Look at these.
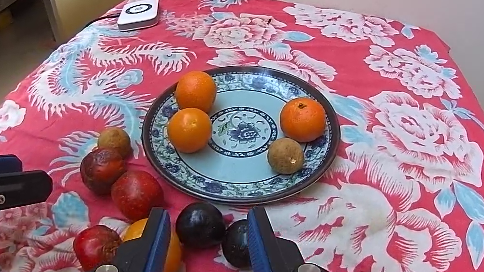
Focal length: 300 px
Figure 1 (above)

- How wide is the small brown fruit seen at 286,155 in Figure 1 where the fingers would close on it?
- 2.4 cm
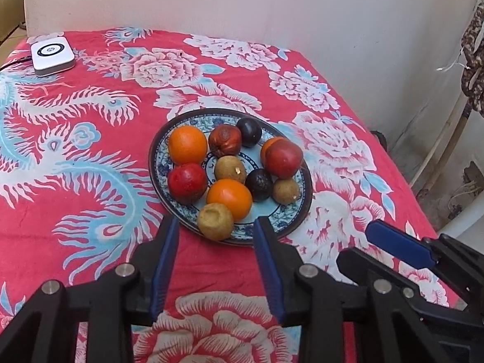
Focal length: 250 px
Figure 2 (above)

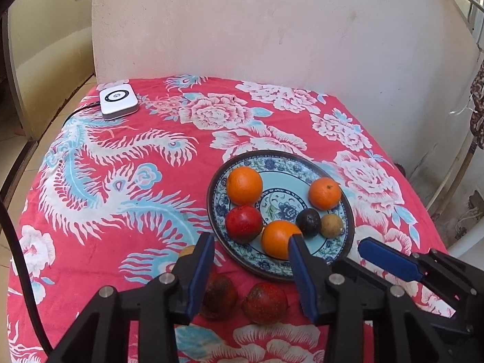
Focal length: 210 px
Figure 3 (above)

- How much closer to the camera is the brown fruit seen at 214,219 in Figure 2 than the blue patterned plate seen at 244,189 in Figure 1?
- 3.2 cm
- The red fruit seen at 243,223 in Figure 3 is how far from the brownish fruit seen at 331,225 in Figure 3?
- 8.3 cm
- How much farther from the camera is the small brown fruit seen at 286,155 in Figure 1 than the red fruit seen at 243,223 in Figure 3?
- 2.8 cm
